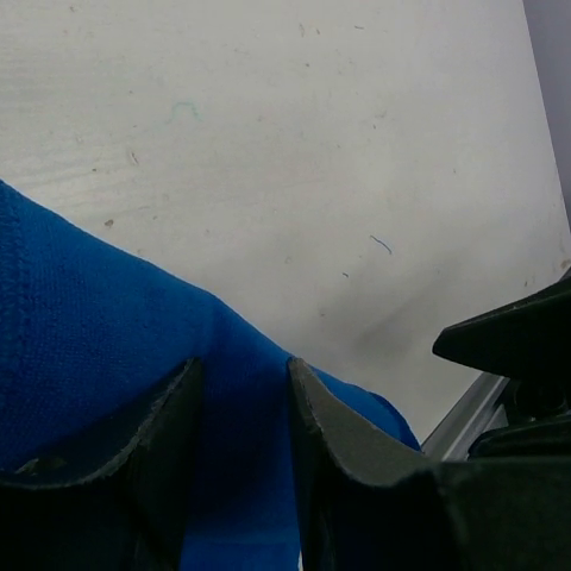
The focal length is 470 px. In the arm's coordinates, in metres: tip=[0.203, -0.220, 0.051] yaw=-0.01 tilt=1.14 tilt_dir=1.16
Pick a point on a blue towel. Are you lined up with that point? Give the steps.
Blue towel: at (61, 322)
Where the gripper would land if lowered vertically: (243, 365)
Offset right in the image ≈ -0.060 m
Offset up in the image ≈ 0.009 m
Image right, in the arm's axes = (cos(yaw), sin(yaw)) = (cos(-0.01), sin(-0.01)) = (1.000, -0.010)
Image up, in the arm's axes = (-sin(yaw), cos(yaw)) = (0.010, 1.000)
Move = offset right × image right + offset up × image up = -0.060 × (1.000, -0.010) + 0.009 × (0.010, 1.000) = (-0.060, 0.010) m
Target = tip + move = (0.203, -0.220) + (-0.060, 0.010) = (0.143, -0.210) m
Length of the move = √((-0.060)² + 0.010²) = 0.061 m
Lined up (within 0.02 m)? 0.061 ≥ 0.02, so no
